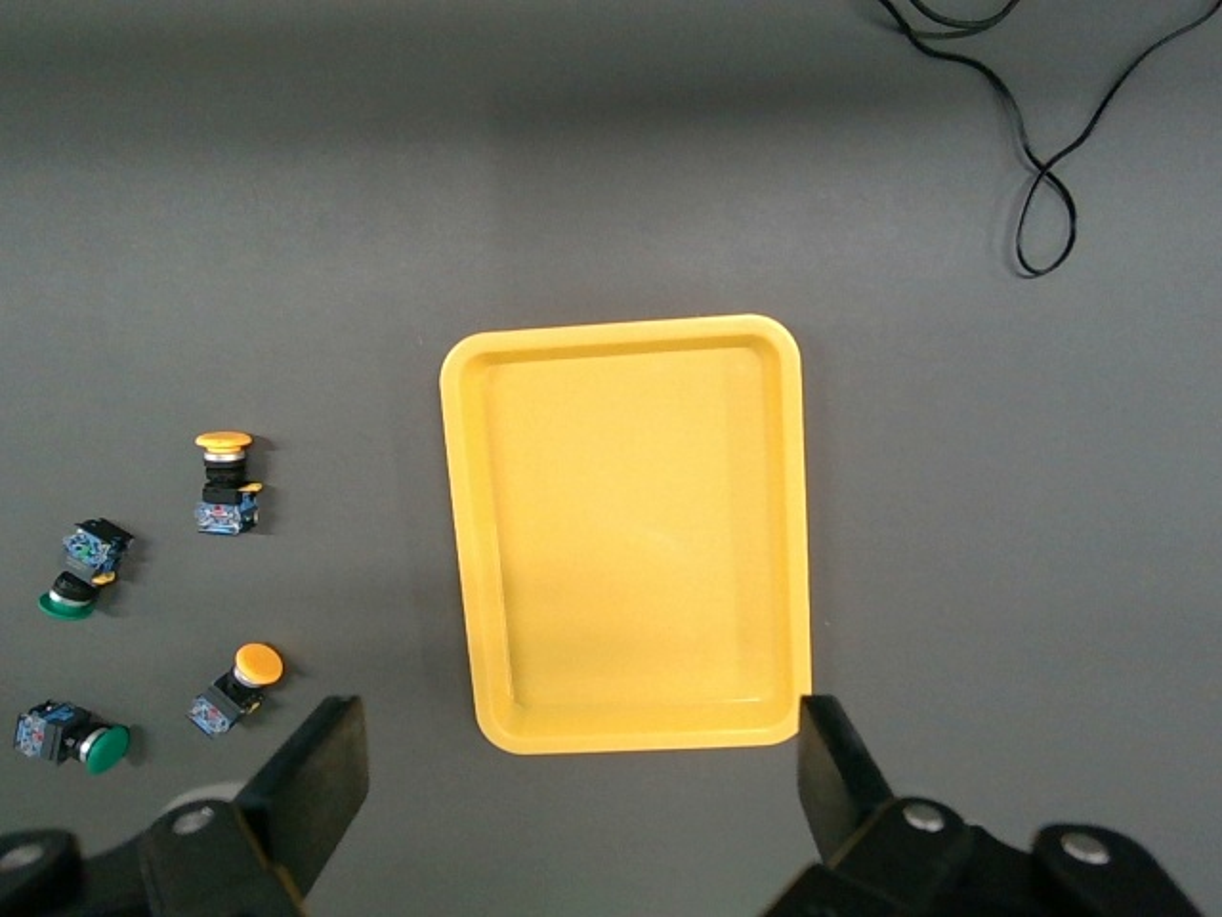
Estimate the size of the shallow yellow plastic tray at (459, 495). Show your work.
Real size: about 33.5 cm
Edges: (617, 324), (644, 749)
Size in pixels = sqrt((644 - 617)^2 + (749 - 324)^2) = 426 px
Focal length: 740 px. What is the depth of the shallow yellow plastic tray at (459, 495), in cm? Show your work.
Depth = focal length * real size / size in pixels = 740 * 33.5 / 426 = 58.2 cm
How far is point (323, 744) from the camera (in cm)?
13.0
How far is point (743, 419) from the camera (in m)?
0.57
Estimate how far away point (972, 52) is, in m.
0.52
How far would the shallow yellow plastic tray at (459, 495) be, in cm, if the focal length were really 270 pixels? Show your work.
Depth = focal length * real size / size in pixels = 270 * 33.5 / 426 = 21.2 cm
